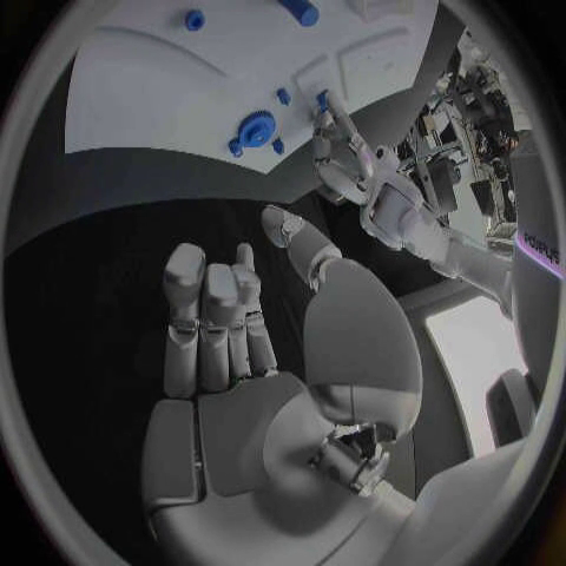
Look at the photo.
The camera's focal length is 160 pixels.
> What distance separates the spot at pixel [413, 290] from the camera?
About 233.7 cm
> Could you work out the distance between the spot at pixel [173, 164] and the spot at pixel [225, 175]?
About 13.1 cm
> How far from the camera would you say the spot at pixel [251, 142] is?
About 20.5 cm
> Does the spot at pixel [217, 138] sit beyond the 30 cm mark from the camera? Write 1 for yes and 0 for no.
0
